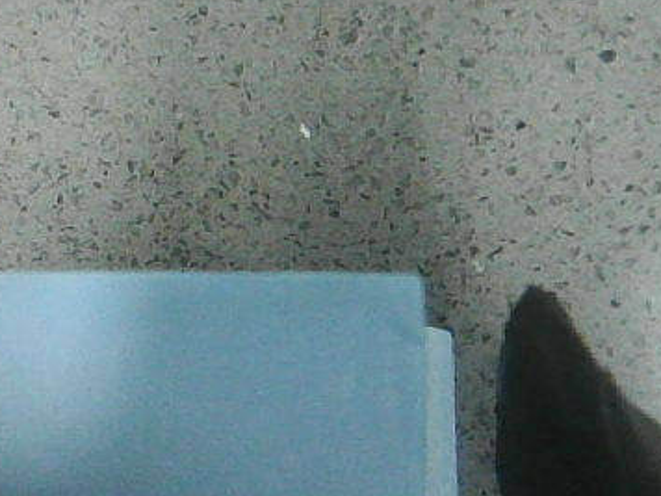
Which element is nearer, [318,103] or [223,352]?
[223,352]

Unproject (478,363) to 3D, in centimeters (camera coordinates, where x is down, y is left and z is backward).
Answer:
(2.5, -3.1, -20.2)

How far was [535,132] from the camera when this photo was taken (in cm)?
20.5

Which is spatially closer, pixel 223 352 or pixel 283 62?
pixel 223 352

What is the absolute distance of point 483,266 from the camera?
0.204 meters

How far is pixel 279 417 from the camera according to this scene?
9.0cm

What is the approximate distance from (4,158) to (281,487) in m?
0.174

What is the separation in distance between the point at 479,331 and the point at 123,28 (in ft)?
0.386

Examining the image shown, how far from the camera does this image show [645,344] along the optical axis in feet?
0.641

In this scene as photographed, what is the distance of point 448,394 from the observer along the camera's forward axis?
19.9 cm

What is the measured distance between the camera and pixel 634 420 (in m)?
0.091

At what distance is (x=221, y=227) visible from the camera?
0.219 meters

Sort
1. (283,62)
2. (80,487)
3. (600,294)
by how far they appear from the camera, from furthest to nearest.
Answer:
(283,62)
(600,294)
(80,487)

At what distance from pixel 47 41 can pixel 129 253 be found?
0.063 metres

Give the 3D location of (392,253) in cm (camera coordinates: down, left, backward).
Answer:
(0.1, -1.4, -20.9)

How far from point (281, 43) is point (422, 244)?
0.060m

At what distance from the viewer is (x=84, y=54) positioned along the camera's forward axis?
23.3cm

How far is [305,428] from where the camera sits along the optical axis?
0.295ft

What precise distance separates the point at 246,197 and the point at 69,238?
0.048m

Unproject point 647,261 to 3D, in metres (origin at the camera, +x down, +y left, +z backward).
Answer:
(0.002, -0.065, -0.197)

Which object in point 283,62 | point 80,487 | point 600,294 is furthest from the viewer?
point 283,62
